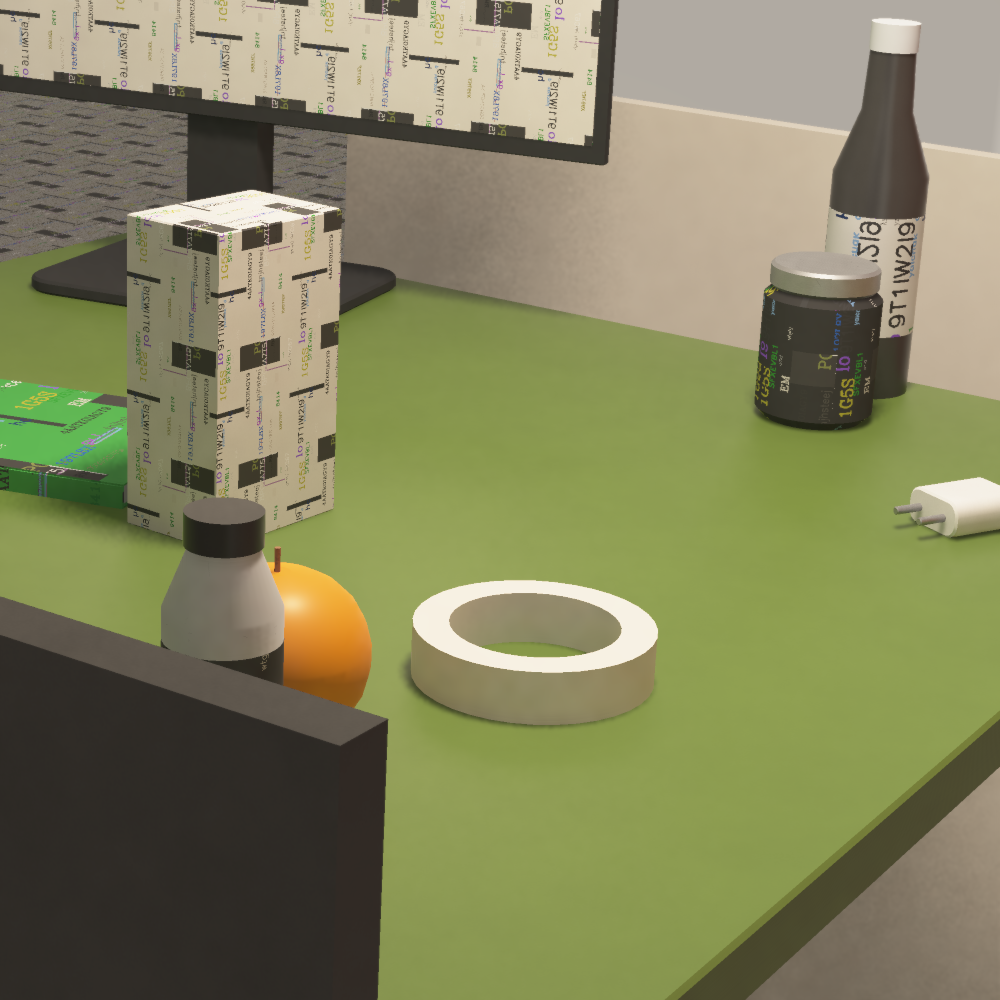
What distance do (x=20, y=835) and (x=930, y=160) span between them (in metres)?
1.289

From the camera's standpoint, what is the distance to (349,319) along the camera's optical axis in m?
1.624

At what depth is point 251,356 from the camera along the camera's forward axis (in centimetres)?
116.8

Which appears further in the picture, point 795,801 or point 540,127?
point 540,127

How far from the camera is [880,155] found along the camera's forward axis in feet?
4.780

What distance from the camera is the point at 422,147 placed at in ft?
6.693

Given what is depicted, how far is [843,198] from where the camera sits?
1.472 metres

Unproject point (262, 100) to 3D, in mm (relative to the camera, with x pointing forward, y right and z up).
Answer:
(1630, -162, 273)

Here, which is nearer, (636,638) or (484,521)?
(636,638)

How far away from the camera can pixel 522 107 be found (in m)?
1.560

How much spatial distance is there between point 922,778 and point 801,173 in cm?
95.7

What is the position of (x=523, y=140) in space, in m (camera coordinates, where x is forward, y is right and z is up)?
(1.567, 0.015, 0.236)

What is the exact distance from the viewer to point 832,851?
0.906 metres

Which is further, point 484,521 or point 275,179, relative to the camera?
point 275,179

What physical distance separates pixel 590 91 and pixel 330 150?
16.079ft

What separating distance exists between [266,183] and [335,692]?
31.35 inches

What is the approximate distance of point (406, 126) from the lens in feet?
5.236
